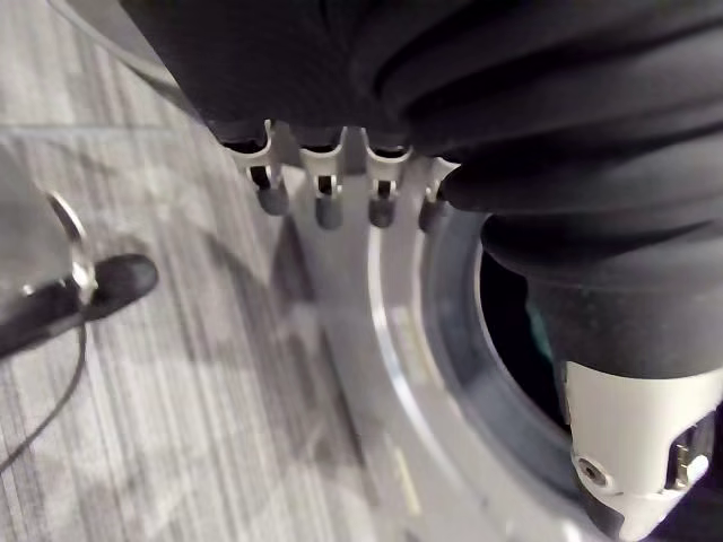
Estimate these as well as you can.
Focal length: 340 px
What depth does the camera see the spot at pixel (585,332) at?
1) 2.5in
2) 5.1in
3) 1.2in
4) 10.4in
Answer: 1
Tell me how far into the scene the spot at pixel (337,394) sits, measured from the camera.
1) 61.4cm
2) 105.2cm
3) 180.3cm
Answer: 1
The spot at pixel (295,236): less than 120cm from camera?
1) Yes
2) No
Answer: 1
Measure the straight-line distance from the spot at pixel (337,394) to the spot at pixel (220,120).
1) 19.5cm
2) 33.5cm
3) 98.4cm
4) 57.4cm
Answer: 4
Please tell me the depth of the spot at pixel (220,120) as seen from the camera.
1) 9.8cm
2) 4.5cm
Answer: 1
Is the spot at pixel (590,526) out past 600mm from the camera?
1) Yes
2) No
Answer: 2
